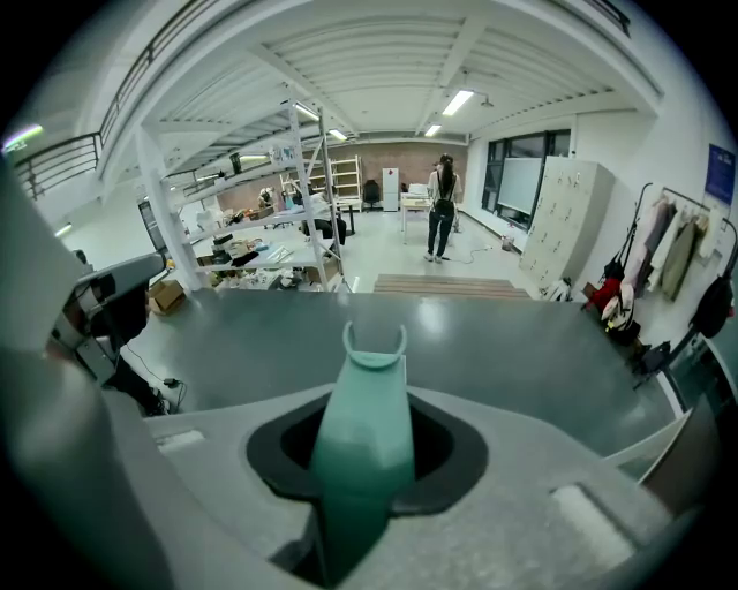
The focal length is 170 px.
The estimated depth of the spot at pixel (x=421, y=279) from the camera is 2.1 meters.
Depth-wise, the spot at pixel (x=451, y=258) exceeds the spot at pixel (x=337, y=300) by 1.3 meters.
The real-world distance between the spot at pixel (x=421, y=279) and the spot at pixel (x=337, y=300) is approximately 1.1 meters.
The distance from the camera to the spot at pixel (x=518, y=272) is 2.4 meters.
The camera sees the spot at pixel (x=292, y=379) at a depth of 0.9 meters.
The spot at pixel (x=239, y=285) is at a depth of 2.0 meters.
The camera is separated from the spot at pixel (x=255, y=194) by 5.5 meters.
